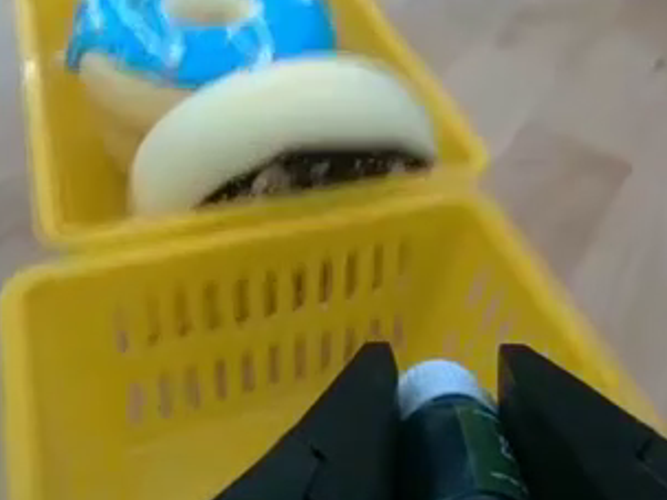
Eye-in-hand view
Q1. Figure out whether point (560, 406) or point (476, 329) is nearer the camera. Format: JSON
A1. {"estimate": "point (560, 406)"}

Q2. What's the depth of point (509, 205) in this frame? (in cm) Format: JSON
A2. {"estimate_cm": 26}

Q3. At what distance from the camera does point (102, 12) appear? (in cm) Format: JSON
A3. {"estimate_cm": 21}

Q4. nearer the camera? point (450, 450) or point (128, 377)
Format: JSON
A4. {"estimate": "point (450, 450)"}

Q5. So how far is the yellow slotted plastic two-part basket at (219, 338) from point (450, 450)? (in cm) Format: JSON
A5. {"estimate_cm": 10}

Q6. Estimate how far point (509, 205) lies from point (170, 384) in the physical scene. (in cm) Format: JSON
A6. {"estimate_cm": 14}

Q7. What depth would a depth sensor at the camera report for the yellow slotted plastic two-part basket at (219, 338)? (in cm) Format: JSON
A7. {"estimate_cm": 17}

Q8. what depth is point (170, 384) at
(in cm) Format: JSON
A8. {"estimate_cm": 18}

